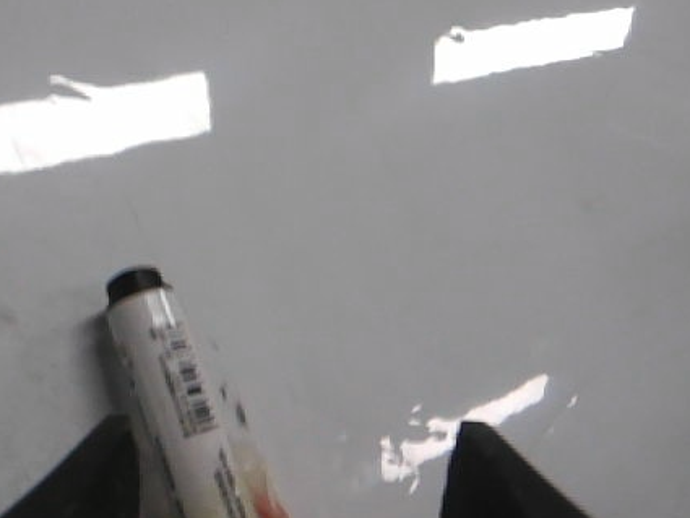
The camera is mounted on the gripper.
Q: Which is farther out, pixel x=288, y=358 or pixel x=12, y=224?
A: It would be pixel x=288, y=358.
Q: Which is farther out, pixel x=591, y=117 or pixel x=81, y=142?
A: It would be pixel x=591, y=117.
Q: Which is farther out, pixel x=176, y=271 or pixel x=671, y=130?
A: It would be pixel x=671, y=130.
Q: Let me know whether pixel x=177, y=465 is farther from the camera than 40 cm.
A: no
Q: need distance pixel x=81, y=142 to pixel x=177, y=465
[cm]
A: They're about 8.4 cm apart.
